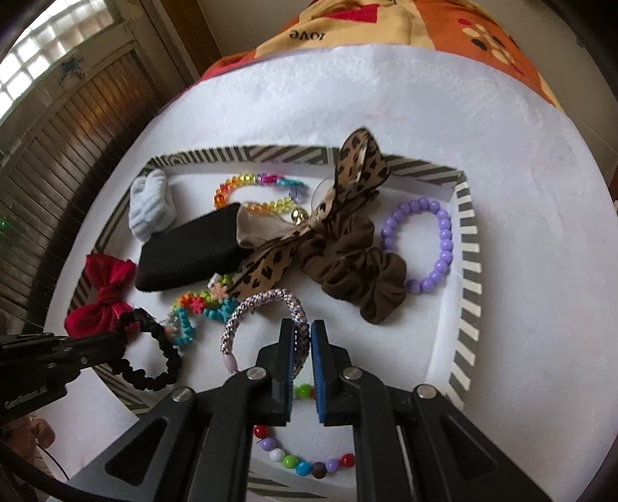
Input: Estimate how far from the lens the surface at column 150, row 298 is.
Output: 7.0 in
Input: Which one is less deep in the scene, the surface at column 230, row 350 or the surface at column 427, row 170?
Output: The surface at column 230, row 350
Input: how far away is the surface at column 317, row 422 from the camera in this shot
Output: 4.6 in
